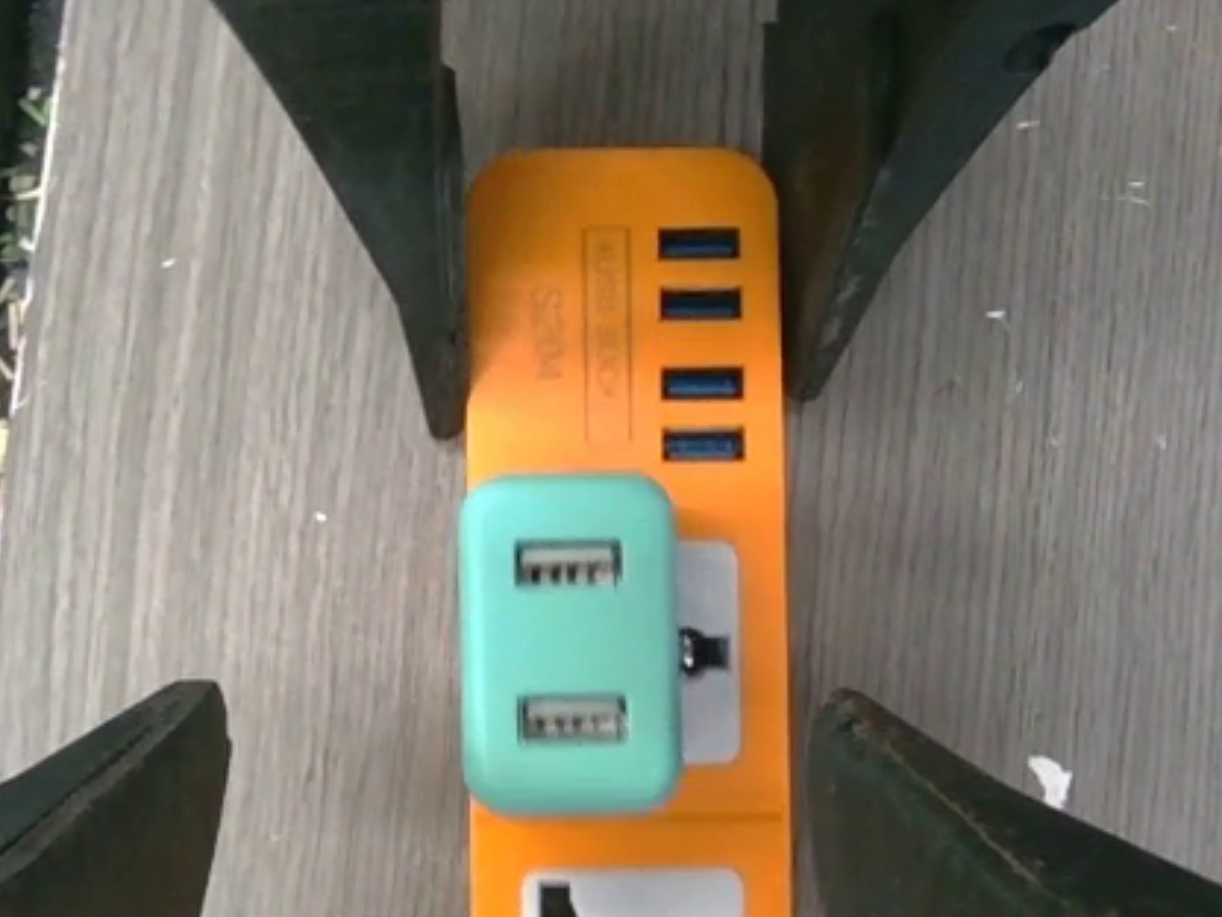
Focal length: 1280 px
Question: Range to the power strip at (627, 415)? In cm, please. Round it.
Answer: About 19 centimeters

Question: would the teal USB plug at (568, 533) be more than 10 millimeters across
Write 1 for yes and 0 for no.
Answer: 1

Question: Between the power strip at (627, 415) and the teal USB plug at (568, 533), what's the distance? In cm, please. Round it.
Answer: About 5 centimeters

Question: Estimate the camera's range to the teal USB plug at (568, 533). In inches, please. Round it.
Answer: About 6 inches

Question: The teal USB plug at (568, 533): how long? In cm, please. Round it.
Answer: About 4 centimeters

